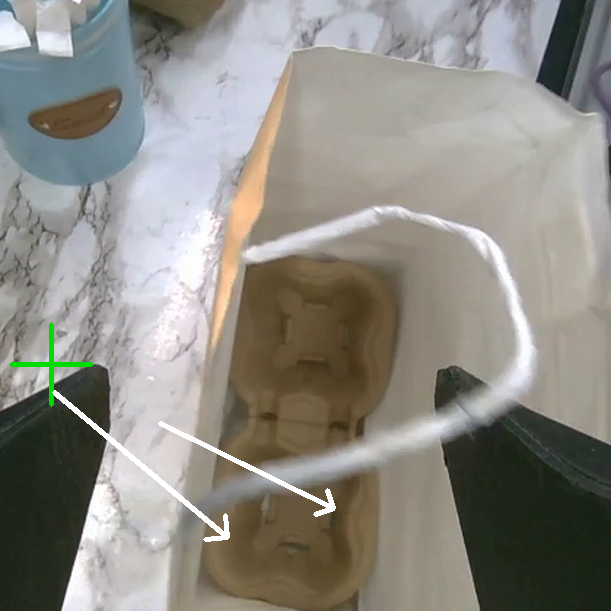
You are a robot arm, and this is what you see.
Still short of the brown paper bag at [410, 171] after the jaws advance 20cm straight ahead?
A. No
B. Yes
A. No
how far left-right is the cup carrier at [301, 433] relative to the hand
right: 0.9cm
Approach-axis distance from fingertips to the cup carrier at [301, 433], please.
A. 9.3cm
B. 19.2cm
A. 9.3cm
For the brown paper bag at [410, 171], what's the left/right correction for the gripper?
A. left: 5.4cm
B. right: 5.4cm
B. right: 5.4cm
